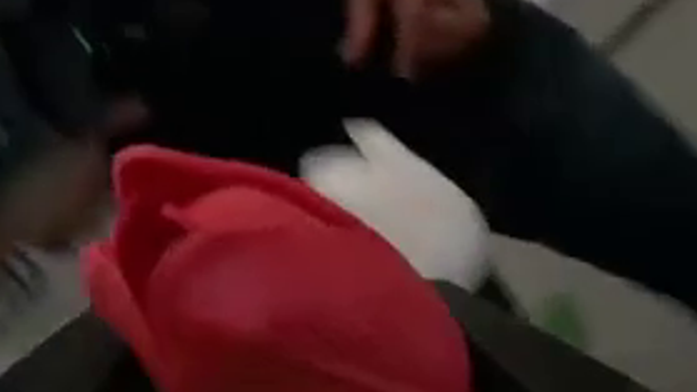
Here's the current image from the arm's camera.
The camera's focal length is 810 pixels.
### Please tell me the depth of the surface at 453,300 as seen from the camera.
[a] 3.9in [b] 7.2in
a

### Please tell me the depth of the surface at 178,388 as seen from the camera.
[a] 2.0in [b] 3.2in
b

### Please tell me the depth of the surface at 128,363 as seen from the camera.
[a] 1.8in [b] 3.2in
b

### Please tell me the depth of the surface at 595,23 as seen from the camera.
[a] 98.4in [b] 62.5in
a

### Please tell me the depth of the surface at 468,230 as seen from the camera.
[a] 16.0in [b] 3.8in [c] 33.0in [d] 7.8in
d

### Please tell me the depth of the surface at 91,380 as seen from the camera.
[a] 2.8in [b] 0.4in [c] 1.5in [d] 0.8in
a

